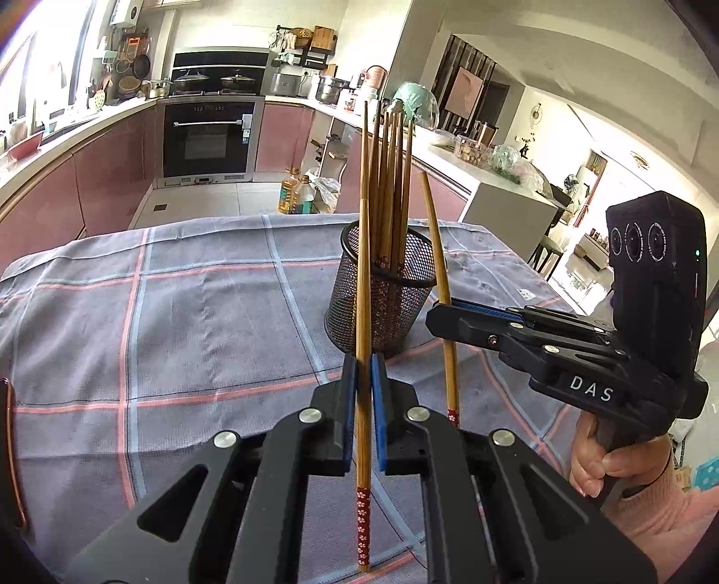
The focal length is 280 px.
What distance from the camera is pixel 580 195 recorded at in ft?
15.916

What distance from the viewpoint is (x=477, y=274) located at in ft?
1.374

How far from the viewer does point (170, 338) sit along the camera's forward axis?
19.7 centimetres

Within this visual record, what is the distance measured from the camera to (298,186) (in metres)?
1.694

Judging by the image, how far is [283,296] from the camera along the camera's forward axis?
279 millimetres

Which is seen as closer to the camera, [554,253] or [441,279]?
[441,279]

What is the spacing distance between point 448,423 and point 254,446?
59 mm

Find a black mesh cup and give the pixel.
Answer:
(382,292)

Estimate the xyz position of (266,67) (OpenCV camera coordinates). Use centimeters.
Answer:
(-87.1, -204.0, 179.3)

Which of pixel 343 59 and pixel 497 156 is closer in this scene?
pixel 497 156

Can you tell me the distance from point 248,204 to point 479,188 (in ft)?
5.694

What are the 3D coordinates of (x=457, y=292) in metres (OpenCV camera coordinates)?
(0.130, 0.003, 0.363)

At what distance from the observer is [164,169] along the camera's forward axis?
170.3 centimetres

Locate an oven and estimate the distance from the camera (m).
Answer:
(207, 139), 1.738 m

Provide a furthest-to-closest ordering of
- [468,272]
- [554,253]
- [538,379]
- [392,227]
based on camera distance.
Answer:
[554,253] → [468,272] → [392,227] → [538,379]

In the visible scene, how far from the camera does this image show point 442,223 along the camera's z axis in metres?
0.527

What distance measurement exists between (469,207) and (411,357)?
0.605 meters

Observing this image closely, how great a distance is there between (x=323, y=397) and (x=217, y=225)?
31.1 cm

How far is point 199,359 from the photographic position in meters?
0.196
